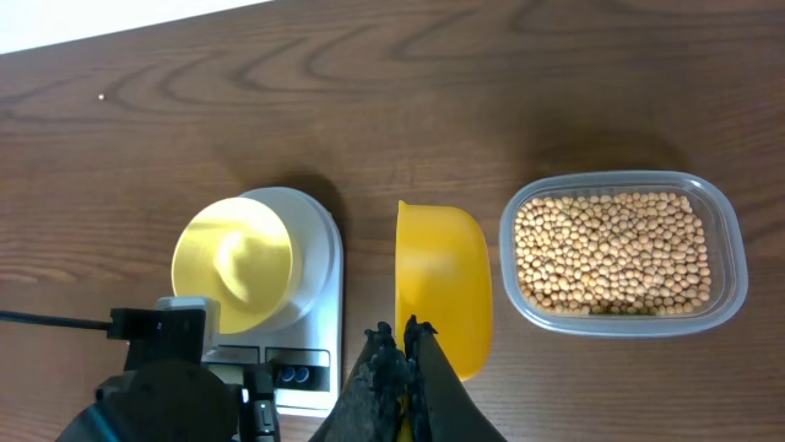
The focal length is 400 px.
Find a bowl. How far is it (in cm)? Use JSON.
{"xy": [601, 183], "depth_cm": 30.7}
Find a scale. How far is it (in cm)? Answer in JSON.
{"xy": [301, 344], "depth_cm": 38.0}
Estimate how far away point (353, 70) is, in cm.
46.0
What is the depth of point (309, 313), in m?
0.383
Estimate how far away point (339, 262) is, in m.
0.390
